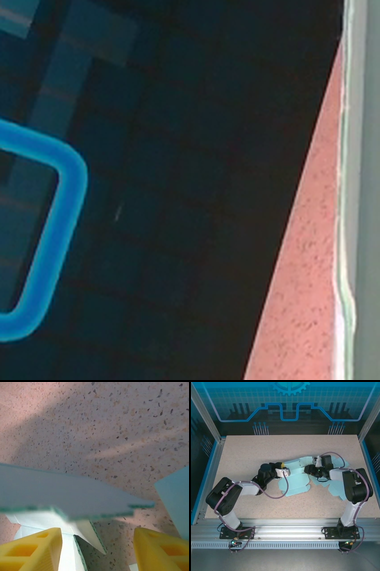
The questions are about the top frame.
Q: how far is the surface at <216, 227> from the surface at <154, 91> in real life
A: 10.2 cm
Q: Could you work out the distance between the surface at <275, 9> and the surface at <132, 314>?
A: 24.4 cm
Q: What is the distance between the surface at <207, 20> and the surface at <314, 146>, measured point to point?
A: 11.7 cm
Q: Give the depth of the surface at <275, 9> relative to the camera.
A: 52.3 cm
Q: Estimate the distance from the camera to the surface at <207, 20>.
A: 50.9 cm
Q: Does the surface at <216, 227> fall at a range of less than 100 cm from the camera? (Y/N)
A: Y
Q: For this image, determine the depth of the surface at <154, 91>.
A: 49.4 cm
